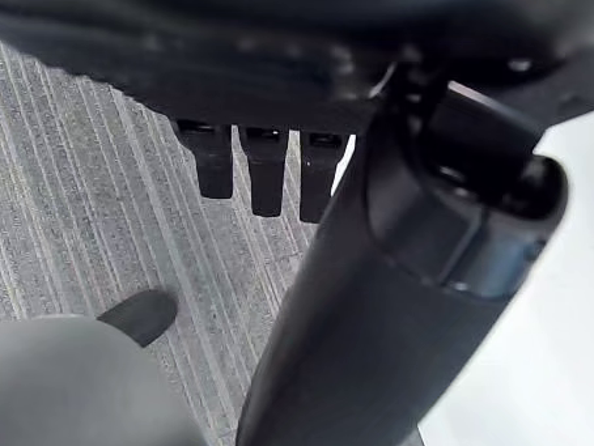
The distance between the lens and the spot at pixel (131, 240) is 600 mm.
The real-world distance between the spot at pixel (92, 366) and the spot at pixel (151, 258) is approximately 447 mm.
Looking through the camera, the spot at pixel (317, 285) is about 60 mm away.
The distance between the camera and the spot at pixel (219, 412) comes out to 578 mm.
From the spot at pixel (219, 412) to the spot at pixel (15, 368) it is 473 mm.
The range from the camera to the spot at pixel (15, 368) is 158 mm.
